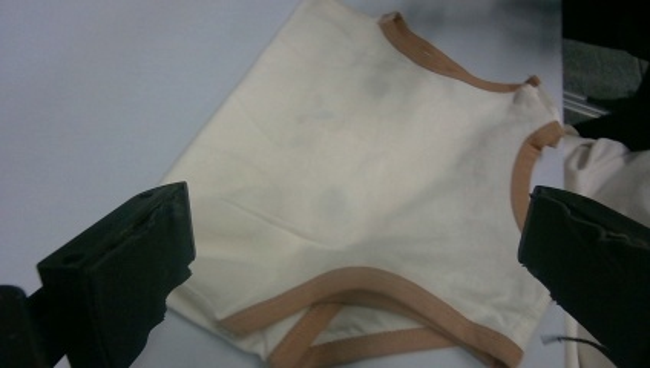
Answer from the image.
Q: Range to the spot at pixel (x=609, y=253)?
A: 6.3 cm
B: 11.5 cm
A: A
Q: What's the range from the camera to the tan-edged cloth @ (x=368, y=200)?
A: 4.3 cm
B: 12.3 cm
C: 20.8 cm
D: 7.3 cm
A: C
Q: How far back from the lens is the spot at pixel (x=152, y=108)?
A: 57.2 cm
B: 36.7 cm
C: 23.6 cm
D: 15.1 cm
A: C
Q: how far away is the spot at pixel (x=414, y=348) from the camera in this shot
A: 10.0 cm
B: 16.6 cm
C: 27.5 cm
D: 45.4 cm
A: B
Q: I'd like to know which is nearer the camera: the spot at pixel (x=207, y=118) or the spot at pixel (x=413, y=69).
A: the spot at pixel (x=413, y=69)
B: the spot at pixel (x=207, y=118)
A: B
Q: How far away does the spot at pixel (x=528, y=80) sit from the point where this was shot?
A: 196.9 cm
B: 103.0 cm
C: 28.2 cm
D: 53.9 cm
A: C
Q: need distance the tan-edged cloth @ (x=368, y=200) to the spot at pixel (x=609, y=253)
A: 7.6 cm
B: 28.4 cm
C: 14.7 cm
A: C
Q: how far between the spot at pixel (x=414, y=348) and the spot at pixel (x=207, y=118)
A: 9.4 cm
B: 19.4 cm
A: B
